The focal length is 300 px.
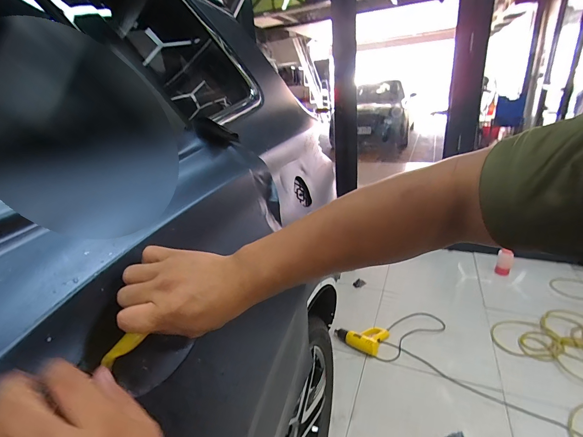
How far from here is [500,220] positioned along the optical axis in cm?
24.5

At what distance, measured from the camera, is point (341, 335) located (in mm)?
1751

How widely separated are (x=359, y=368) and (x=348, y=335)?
6.86 inches

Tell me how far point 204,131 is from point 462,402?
158.7cm

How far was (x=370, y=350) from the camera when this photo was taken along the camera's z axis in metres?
1.62

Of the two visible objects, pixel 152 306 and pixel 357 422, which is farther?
pixel 357 422

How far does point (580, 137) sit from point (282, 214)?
565mm

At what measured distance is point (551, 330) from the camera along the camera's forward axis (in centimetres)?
171.7

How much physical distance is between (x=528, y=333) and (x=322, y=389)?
4.461ft

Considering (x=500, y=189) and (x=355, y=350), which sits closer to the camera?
(x=500, y=189)

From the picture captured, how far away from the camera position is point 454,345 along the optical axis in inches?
65.19

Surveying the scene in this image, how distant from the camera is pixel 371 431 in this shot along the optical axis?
127.4 centimetres

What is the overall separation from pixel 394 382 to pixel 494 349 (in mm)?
589

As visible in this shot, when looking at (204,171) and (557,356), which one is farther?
(557,356)

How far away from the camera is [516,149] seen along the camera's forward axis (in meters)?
0.25

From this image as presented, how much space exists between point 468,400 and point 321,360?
82.2cm

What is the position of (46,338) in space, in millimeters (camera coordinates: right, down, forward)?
(-204, 100, 254)

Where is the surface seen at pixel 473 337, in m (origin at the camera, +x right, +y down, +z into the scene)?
(1.012, 0.658, 1.690)

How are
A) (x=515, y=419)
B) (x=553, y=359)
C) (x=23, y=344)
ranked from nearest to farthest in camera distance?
(x=23, y=344)
(x=515, y=419)
(x=553, y=359)

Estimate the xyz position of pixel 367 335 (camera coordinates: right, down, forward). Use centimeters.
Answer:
(42.4, 65.5, 170.1)

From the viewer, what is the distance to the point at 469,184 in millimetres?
268

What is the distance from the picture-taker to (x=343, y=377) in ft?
4.94

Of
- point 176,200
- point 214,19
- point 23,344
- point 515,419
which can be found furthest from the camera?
point 515,419
